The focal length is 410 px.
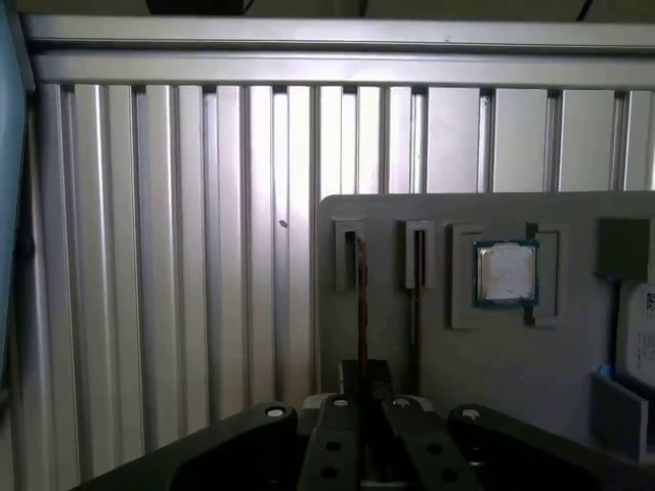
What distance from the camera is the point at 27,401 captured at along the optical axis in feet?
0.782

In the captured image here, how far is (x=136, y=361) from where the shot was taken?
0.780 feet

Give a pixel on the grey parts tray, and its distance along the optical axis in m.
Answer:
(481, 369), 0.236 m

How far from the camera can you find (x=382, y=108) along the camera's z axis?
23.0 centimetres

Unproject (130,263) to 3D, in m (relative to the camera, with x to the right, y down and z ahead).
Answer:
(-0.115, 0.008, 0.233)

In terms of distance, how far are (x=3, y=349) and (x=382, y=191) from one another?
222 millimetres

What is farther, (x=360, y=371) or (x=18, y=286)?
(x=18, y=286)

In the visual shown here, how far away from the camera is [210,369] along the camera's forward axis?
0.240m

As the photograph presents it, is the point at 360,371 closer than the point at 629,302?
Yes

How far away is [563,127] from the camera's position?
0.232 metres

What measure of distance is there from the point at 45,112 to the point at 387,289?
0.715 ft

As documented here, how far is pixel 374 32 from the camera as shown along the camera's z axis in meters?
0.226

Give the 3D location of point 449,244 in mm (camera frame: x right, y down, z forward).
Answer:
(68, -3, 225)

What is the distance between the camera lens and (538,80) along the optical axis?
230mm

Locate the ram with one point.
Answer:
(360,297)

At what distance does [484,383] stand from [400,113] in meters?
0.165

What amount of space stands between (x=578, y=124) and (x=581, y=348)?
131 millimetres

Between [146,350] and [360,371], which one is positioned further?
[146,350]

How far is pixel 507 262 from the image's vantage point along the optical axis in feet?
0.720
